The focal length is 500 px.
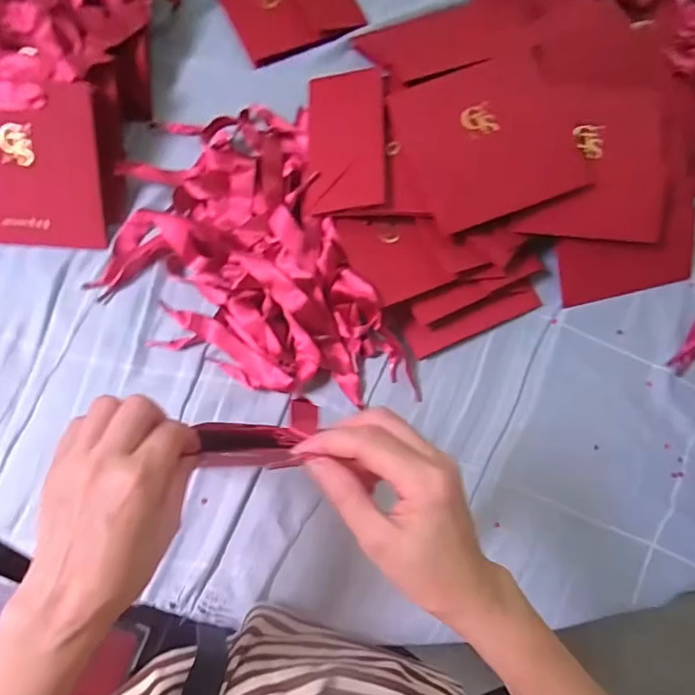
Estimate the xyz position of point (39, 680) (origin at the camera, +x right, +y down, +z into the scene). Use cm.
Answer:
(-14.4, 15.6, 21.8)

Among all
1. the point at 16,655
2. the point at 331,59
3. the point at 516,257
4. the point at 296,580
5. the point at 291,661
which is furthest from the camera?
the point at 331,59

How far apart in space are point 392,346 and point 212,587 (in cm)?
26.9

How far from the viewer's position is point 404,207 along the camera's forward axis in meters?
0.460

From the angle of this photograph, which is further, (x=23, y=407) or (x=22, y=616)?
(x=23, y=407)

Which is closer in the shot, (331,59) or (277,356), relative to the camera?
(277,356)

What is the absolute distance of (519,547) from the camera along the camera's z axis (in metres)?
0.442

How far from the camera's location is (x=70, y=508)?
24.6 cm

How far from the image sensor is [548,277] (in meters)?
0.508

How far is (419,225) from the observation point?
1.534ft

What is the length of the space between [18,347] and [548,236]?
502 mm

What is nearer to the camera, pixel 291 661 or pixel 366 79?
pixel 291 661

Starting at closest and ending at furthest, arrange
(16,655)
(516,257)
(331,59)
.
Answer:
(16,655) < (516,257) < (331,59)

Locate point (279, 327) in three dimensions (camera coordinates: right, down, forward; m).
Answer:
(-0.061, -0.016, 0.459)

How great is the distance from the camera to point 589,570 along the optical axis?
17.15 inches

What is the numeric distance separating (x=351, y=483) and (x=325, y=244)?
0.823 feet

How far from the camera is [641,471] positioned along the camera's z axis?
46.5 centimetres

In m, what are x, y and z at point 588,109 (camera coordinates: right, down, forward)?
(0.217, -0.210, 0.484)

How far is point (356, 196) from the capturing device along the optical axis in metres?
0.462

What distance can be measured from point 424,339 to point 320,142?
7.90 inches

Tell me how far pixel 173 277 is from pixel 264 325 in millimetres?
107

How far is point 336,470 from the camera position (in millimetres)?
259

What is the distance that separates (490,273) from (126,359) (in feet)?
1.136
